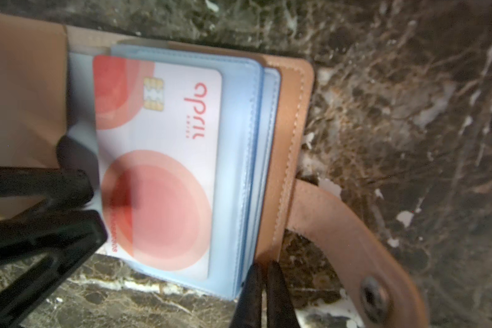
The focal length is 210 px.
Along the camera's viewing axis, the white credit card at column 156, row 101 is 7.6 cm out.
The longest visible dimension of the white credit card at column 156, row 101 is 8.2 cm.
